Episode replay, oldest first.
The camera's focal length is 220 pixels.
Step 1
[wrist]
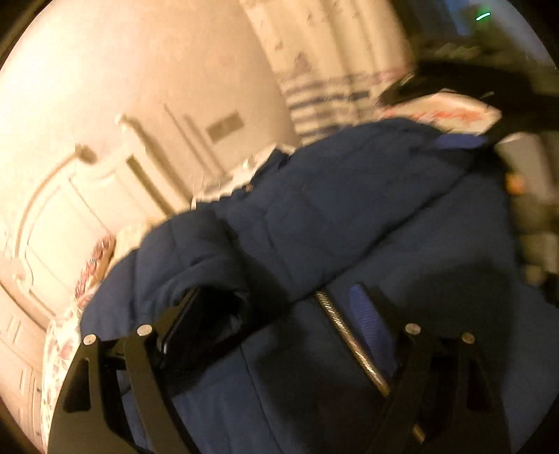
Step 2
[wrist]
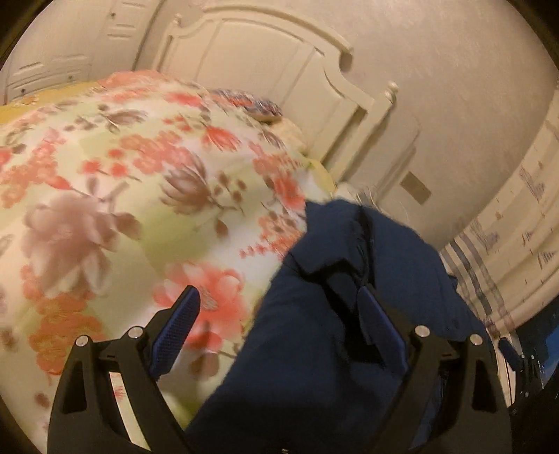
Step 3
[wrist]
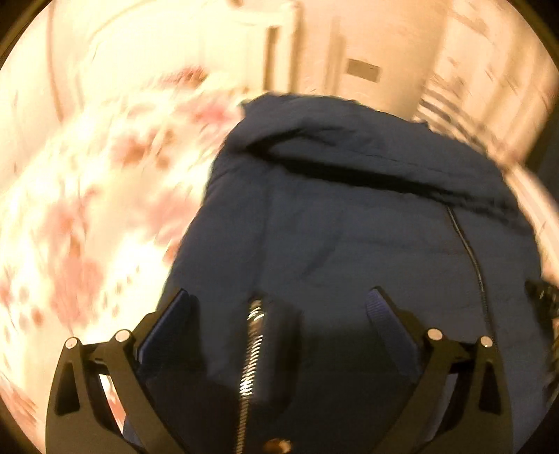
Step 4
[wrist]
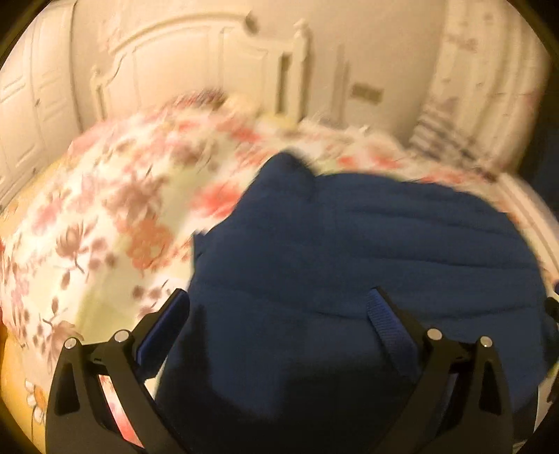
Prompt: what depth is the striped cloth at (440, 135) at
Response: 70.0 centimetres

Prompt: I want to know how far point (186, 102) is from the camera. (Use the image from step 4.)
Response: 75.7 centimetres

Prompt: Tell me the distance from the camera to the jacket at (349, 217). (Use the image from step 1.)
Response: 16.3 centimetres

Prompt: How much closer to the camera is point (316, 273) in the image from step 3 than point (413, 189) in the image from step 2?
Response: 78.9 centimetres

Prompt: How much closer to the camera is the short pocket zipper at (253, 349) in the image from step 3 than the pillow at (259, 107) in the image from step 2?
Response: 62.2 centimetres

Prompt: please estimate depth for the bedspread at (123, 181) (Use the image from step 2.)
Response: 13.2 centimetres

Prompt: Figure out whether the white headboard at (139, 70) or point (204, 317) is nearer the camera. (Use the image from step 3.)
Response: point (204, 317)

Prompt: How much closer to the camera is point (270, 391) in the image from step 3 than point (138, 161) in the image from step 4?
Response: 16.4 centimetres

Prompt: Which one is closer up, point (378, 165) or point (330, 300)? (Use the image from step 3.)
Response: point (330, 300)

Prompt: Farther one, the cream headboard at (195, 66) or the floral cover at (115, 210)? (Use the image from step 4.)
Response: the cream headboard

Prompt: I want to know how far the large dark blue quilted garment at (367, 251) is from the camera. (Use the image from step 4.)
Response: 15.1 centimetres

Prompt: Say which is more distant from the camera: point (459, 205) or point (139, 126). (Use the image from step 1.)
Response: point (139, 126)

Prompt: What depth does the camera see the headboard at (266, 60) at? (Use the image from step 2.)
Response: 84.4 centimetres

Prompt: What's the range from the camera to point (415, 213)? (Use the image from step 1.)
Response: 14.5 centimetres

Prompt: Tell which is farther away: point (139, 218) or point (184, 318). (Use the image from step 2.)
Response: point (139, 218)

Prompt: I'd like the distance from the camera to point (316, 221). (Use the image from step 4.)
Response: 17.1 centimetres

